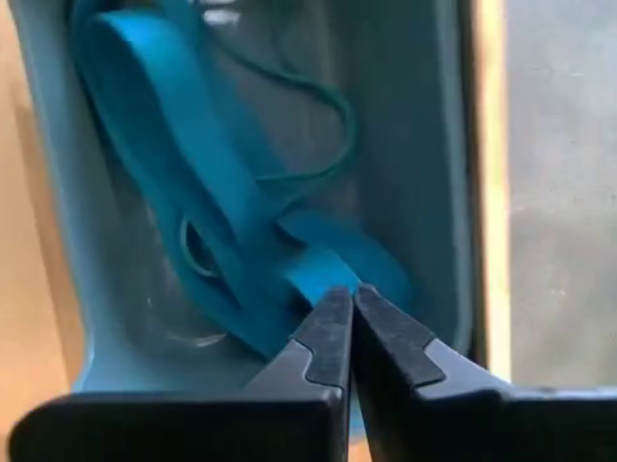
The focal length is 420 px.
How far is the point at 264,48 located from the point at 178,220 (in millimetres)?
65

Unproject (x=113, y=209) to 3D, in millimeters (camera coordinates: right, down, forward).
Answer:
(-63, -7, 136)

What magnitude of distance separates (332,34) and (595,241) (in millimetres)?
1425

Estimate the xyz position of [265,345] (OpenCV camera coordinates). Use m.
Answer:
(-0.014, 0.039, 0.140)

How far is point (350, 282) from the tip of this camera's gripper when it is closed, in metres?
0.02

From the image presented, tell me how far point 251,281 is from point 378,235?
4.7 cm

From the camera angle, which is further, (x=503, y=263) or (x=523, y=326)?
(x=523, y=326)

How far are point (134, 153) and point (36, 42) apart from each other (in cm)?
3.8

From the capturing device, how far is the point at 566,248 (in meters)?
1.24

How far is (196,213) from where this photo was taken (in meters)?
0.14

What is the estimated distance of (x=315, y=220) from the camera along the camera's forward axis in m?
0.15

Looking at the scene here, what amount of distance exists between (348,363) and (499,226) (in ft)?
0.41

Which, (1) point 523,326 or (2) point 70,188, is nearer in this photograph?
(2) point 70,188

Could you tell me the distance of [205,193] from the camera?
0.438 ft

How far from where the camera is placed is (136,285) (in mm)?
141

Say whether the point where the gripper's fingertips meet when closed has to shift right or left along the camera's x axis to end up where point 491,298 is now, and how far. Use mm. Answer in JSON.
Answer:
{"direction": "right", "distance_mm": 62}

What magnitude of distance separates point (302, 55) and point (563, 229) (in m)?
1.33

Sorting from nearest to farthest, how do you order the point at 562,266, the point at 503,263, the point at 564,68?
1. the point at 503,263
2. the point at 564,68
3. the point at 562,266

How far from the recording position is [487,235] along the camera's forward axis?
0.17 meters

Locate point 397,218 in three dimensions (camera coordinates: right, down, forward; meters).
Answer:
(0.030, -0.004, 0.138)

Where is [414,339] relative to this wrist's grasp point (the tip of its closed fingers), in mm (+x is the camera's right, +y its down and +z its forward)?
(6, 0, -36)

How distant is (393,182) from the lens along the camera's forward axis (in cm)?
13.8

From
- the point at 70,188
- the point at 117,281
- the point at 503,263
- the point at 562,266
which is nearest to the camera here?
the point at 70,188

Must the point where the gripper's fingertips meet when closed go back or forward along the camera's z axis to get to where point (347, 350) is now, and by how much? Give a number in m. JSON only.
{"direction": "back", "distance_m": 0.038}

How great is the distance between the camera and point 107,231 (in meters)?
0.13

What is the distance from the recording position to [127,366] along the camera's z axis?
0.410 feet
